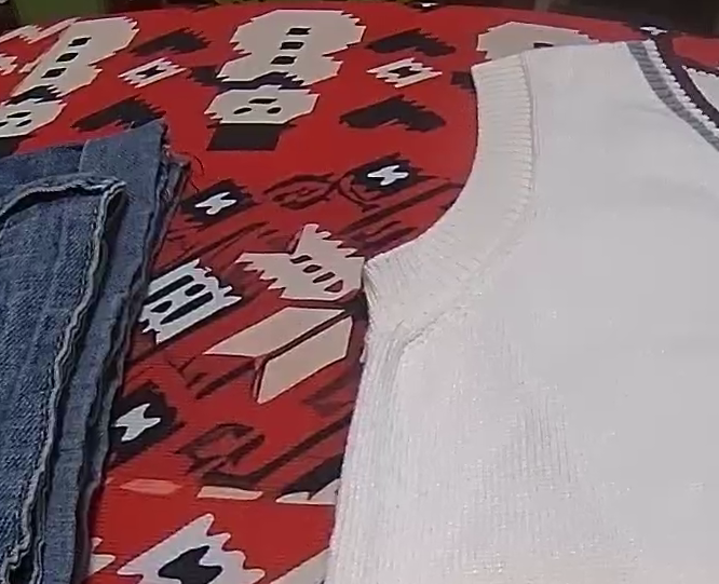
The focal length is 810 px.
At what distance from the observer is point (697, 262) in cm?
27.3

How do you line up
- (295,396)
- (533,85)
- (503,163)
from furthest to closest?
1. (533,85)
2. (503,163)
3. (295,396)

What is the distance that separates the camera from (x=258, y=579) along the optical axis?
202 millimetres

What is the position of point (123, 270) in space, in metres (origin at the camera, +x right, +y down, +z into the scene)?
(-0.080, -0.010, 0.267)

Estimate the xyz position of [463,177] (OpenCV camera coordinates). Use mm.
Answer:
(41, -47, 324)

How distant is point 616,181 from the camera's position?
306 mm

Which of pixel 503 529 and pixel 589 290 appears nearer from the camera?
pixel 503 529

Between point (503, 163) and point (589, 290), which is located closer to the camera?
point (589, 290)

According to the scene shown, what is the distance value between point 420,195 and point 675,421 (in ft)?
0.45

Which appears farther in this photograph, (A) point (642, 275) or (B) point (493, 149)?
(B) point (493, 149)

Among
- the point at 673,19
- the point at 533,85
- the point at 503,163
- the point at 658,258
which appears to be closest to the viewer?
the point at 658,258

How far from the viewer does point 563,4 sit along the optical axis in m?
1.55

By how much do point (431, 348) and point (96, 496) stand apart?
0.11 m

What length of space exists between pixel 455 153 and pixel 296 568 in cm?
19.4

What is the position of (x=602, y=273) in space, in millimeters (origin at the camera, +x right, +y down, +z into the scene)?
(82, -8, 268)

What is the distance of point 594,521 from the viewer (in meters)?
0.20

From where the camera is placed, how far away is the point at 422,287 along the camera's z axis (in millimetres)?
259

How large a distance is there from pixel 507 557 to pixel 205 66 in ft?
1.00

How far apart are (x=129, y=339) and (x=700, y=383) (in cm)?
18.4

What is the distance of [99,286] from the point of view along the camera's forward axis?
25.9 centimetres

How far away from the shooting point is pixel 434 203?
311 mm

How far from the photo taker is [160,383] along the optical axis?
252mm

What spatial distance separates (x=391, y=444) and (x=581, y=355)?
0.07 m
